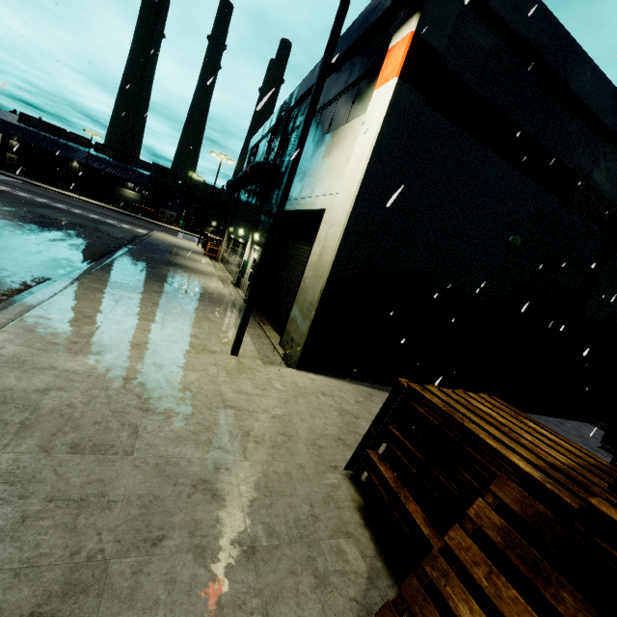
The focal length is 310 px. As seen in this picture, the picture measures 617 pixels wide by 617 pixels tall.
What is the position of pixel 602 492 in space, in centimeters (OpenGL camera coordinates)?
(262, -164, -275)

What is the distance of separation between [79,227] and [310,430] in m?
23.4

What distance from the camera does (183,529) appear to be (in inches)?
121

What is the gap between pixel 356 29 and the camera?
10102 millimetres

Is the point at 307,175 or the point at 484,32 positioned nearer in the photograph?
the point at 484,32

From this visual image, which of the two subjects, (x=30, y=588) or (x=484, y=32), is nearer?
(x=30, y=588)

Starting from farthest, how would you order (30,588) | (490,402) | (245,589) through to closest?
1. (490,402)
2. (245,589)
3. (30,588)

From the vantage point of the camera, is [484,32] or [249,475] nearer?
[249,475]

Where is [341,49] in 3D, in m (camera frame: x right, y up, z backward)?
(1.18, 9.16, -10.92)

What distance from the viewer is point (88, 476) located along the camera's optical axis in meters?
3.28

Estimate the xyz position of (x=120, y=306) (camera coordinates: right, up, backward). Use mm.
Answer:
(-5152, 66, -8477)

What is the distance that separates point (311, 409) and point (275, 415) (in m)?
1.01

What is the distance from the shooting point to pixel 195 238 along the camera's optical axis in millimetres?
49344

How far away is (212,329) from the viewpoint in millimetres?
9180

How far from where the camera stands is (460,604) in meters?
2.37

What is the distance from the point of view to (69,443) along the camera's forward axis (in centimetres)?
360

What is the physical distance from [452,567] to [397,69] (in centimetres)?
900

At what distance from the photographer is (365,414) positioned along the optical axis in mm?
7086

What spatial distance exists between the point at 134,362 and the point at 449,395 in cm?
545

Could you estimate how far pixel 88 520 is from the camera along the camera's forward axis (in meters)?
2.86

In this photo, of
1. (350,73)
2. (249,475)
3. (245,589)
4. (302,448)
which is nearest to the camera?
(245,589)

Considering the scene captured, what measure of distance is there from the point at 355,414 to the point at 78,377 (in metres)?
5.25

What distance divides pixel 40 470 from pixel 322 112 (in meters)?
13.7
